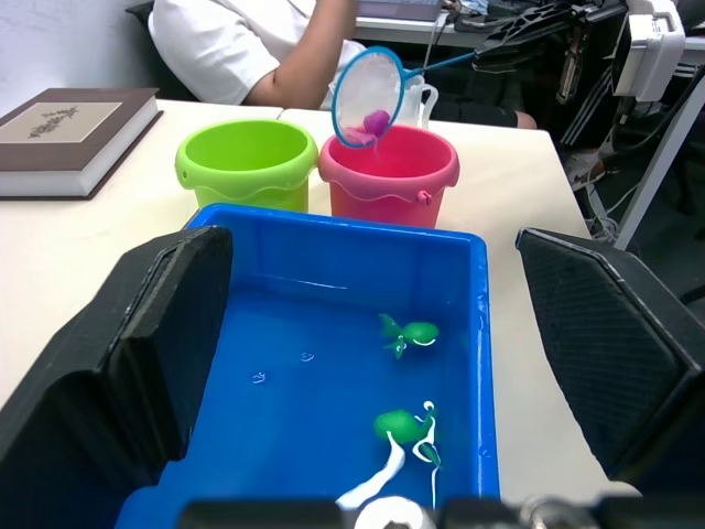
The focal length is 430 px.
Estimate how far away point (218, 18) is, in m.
0.82
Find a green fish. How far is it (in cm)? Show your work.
Position in the image: (422, 335)
Opposite edges: (383, 334), (431, 344)
Apparent span = √((431 − 383)² + (344 − 334)²) = 49 px
Real span ≈ 3.5 cm
Distance from the camera = focal length × real span / apparent span = 430 × 3.5 / 49 = 30.7 cm
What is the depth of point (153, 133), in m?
0.63
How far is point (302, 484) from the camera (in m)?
0.22
